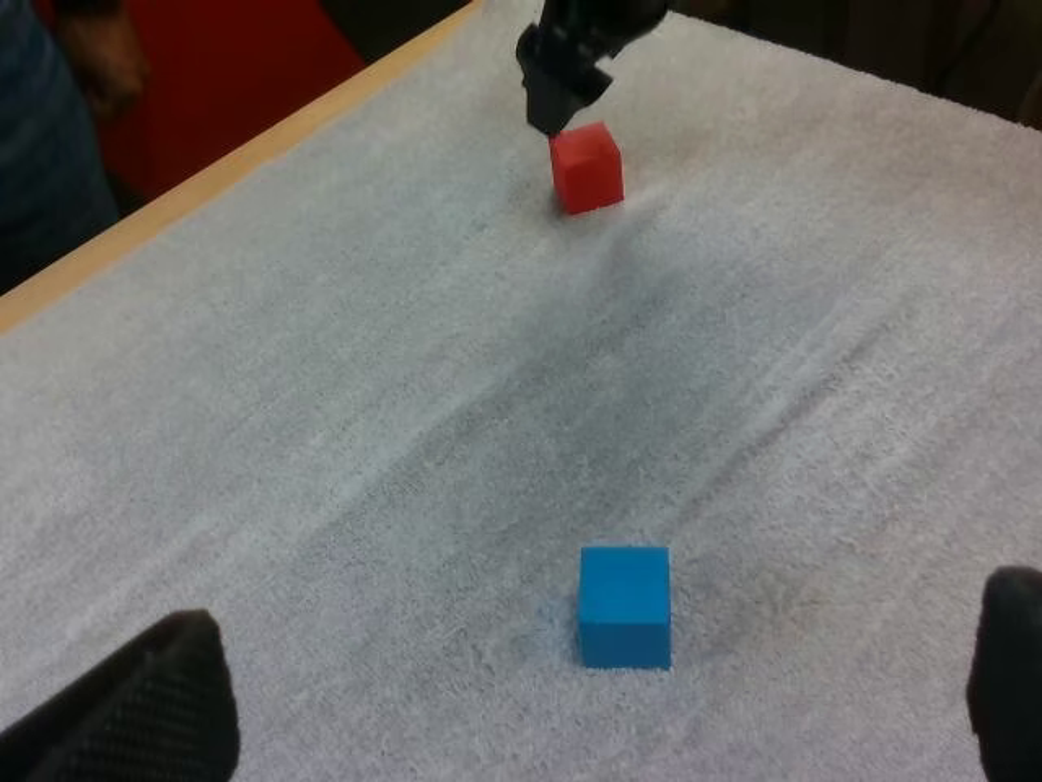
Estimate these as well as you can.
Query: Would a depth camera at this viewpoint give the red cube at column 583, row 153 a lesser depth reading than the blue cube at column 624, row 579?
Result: no
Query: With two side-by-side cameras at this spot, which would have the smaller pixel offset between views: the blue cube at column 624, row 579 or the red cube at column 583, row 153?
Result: the red cube
